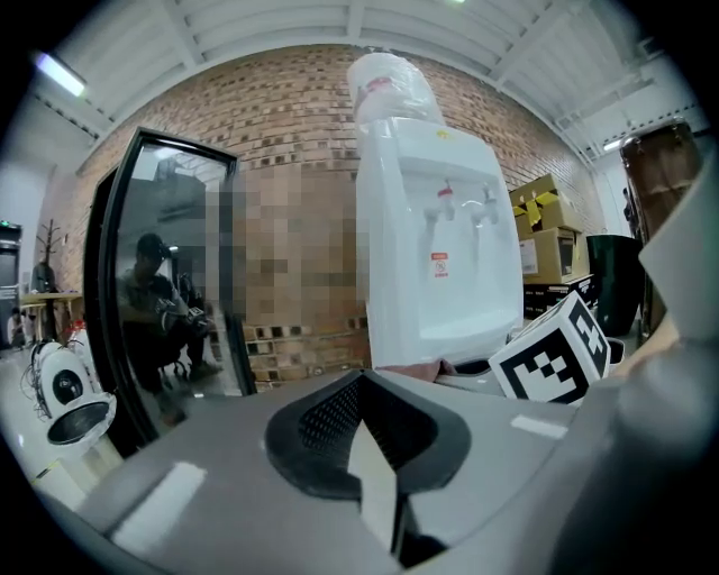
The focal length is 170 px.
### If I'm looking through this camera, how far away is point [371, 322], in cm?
45.7

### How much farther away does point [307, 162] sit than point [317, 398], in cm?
53.6

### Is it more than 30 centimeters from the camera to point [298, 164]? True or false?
True

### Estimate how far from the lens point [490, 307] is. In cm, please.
29.1

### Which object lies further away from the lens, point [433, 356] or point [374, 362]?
point [374, 362]

